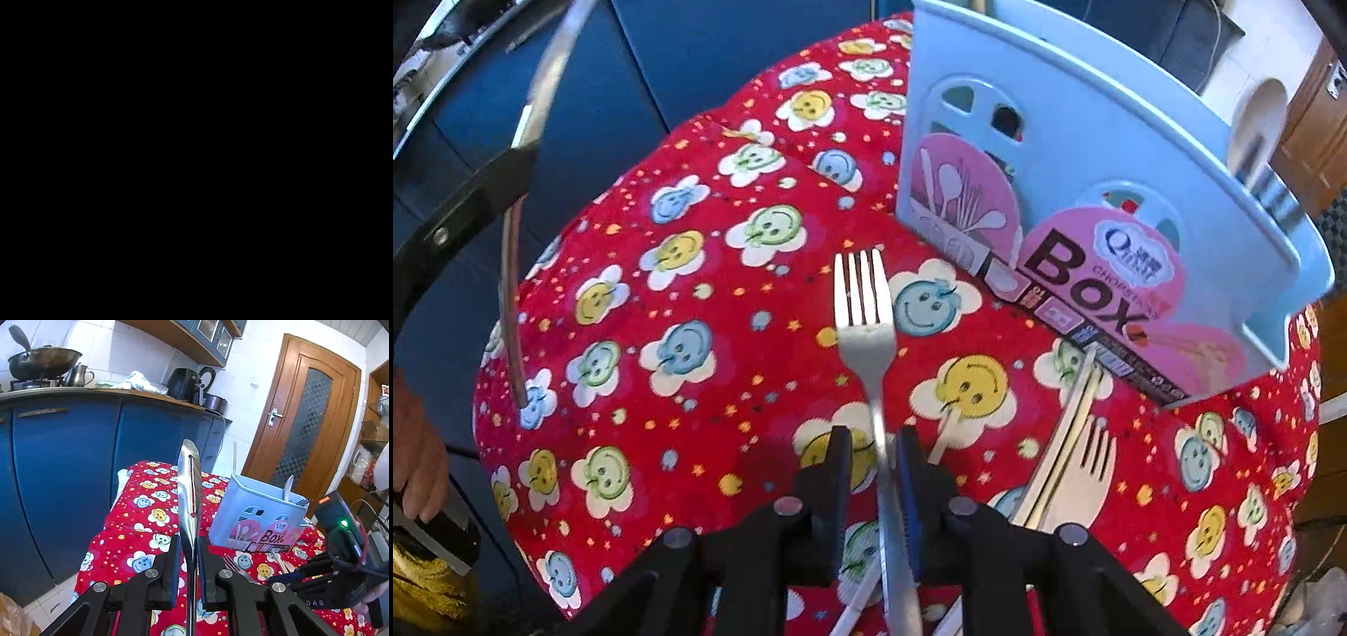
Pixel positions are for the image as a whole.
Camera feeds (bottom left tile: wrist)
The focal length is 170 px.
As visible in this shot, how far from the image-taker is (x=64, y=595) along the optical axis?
0.471 meters

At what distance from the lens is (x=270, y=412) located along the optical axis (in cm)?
137.9

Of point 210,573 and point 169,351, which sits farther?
point 169,351

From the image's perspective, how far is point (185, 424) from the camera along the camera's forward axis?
37.97 inches

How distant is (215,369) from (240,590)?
6.191 ft

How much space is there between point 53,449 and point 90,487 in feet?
0.737

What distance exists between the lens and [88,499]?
1.845ft

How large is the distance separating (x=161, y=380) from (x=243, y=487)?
1375 millimetres

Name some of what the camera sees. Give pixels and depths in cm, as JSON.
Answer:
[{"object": "box", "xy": [258, 517], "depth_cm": 25.0}, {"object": "steel slotted spatula", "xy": [189, 495], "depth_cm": 13.2}, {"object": "white spoon", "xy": [288, 488], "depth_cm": 29.6}]

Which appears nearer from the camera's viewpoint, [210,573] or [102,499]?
[210,573]

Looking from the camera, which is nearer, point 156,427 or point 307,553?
point 307,553

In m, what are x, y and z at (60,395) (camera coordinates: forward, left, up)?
(0.311, 0.354, 0.237)

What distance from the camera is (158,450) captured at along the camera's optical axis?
33.20 inches

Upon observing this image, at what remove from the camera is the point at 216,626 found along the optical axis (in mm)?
136

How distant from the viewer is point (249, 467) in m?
1.580

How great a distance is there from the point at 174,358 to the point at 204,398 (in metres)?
0.474

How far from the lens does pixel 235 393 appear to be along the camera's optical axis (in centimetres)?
149.8

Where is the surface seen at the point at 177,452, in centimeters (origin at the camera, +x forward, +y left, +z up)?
(103.3, 10.0, 15.4)
